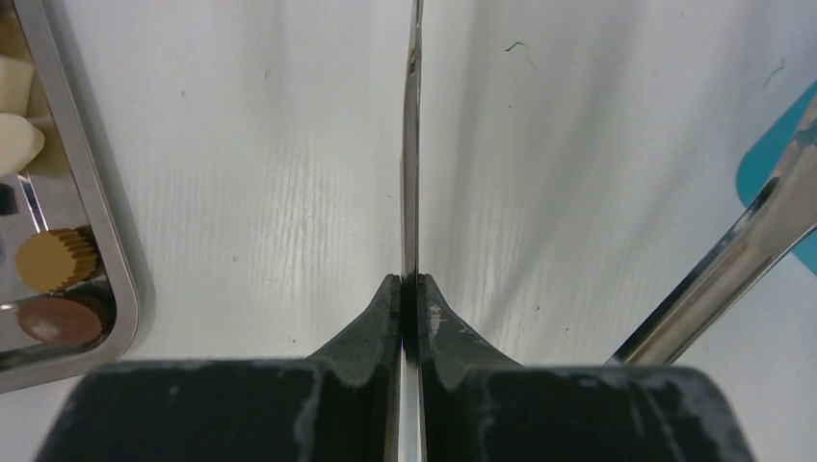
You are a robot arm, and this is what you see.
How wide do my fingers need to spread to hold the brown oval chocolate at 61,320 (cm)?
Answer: 2.5cm
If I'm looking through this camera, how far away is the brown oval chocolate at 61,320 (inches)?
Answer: 8.0in
